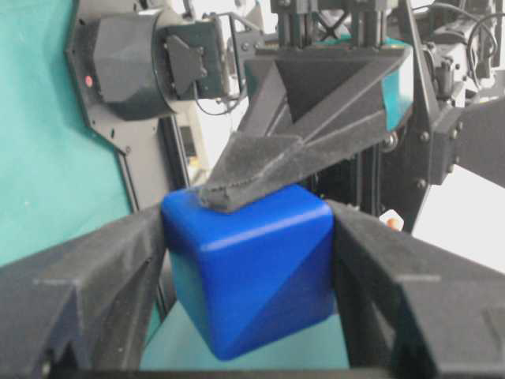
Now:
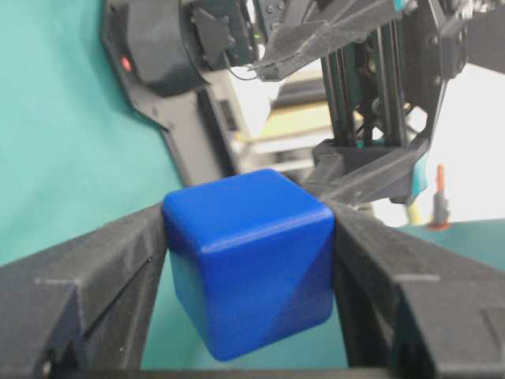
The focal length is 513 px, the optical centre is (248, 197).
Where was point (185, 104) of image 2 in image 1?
[145, 128]
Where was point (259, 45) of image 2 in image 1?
[230, 78]
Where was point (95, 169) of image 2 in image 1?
[40, 189]
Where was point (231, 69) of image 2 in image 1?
[198, 102]
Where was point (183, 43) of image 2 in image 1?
[152, 68]
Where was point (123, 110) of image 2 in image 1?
[79, 128]
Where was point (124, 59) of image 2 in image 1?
[87, 76]
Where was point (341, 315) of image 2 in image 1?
on the gripper
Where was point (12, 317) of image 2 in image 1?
on the gripper
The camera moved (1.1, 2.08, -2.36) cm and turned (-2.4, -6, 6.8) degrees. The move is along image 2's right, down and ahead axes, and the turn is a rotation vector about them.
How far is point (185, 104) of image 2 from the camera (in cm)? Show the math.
Same point in image 1: (145, 128)
Lens distortion: small
Without the rotation = (145, 128) rotated by (2.4, 6, -6.8) degrees = (191, 117)
Parallax in y = 117 - 104 = 13 px
Pixels from centre = 117 - 197 = -80 px
Depth = (focal length * move down - pixels from centre * move ahead) / parallax = (513 * 2.08 - (-80) * (-2.36)) / 13 = (1067.04 - 188.8) / 13 = 878.24 / 13 = 67.6 cm
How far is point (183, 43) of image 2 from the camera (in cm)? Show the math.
Same point in image 1: (152, 68)
Lens distortion: small
Without the rotation = (152, 68) rotated by (2.4, 6, -6.8) degrees = (190, 56)
Parallax in y = 56 - 43 = 13 px
Pixels from centre = 56 - 197 = -141 px
Depth = (focal length * move down - pixels from centre * move ahead) / parallax = (513 * 2.08 - (-141) * (-2.36)) / 13 = (1067.04 - 332.76) / 13 = 734.28 / 13 = 56.5 cm
